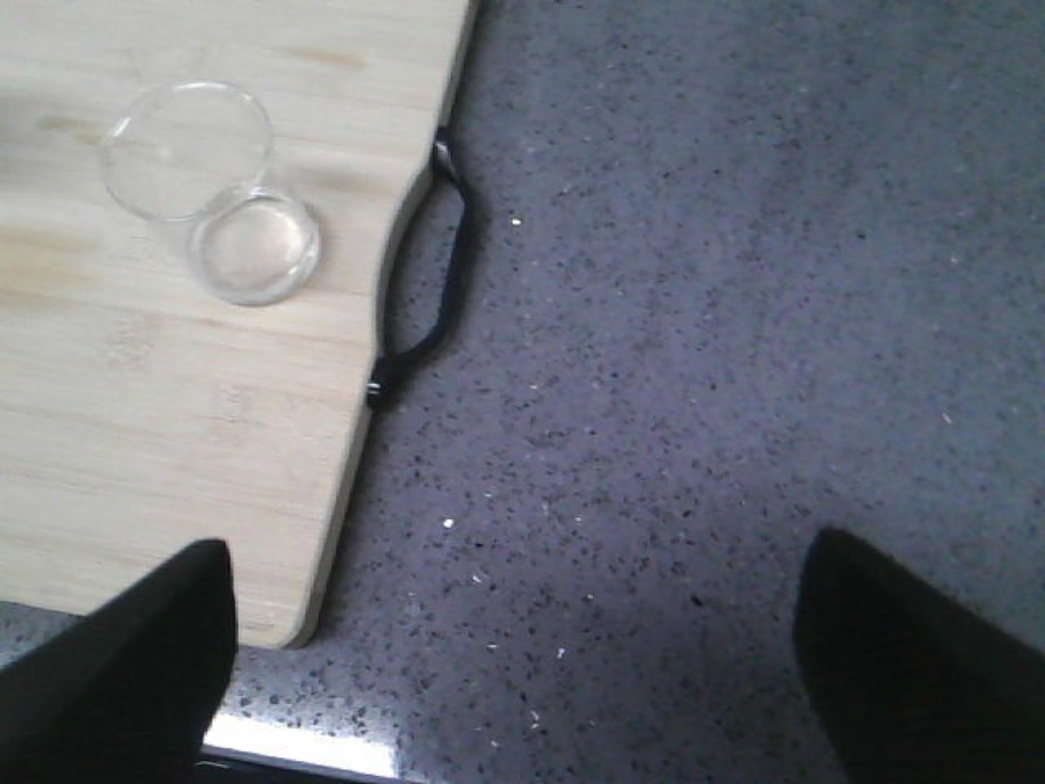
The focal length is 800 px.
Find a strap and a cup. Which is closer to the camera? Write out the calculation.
Strap: at (394, 366), depth: about 27.4 cm
Cup: at (213, 221), depth: about 24.1 cm
Comparison: 24.1 < 27.4
Closer: cup
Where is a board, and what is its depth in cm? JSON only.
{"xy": [172, 415], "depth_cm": 26.6}
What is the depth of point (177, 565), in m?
0.102
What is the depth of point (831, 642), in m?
0.105
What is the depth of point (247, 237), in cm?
26.0
